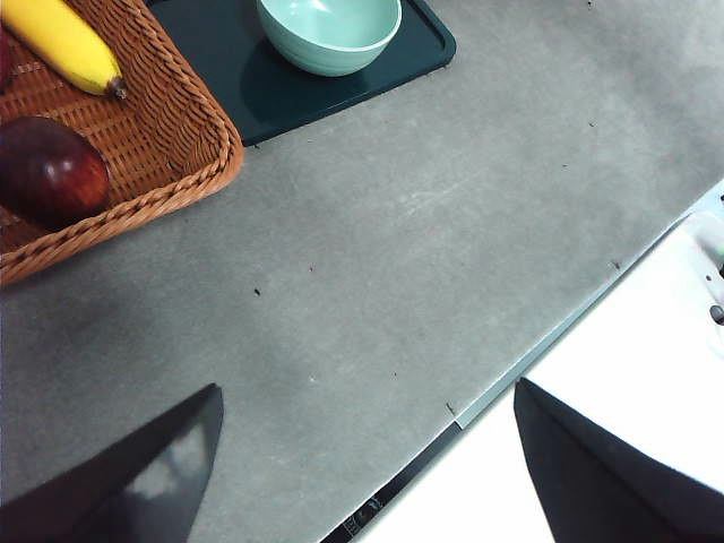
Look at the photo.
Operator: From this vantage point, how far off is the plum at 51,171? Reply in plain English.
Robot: The plum at 51,171 sits 28.0 centimetres from the camera.
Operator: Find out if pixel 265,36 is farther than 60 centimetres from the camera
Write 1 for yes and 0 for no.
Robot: 0
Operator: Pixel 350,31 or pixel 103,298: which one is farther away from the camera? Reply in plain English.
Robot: Comparing pixel 350,31 with pixel 103,298, the object at greater depth is pixel 350,31.
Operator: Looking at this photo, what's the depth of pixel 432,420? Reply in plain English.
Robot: Pixel 432,420 lies at roughly 35.6 centimetres from the camera.
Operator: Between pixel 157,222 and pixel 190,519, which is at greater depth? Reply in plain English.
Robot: Between pixel 157,222 and pixel 190,519, the greater distance from the camera belongs to pixel 157,222.
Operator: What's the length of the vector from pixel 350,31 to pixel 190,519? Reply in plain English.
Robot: The segment joining pixel 350,31 and pixel 190,519 has a length of 45.0 centimetres.
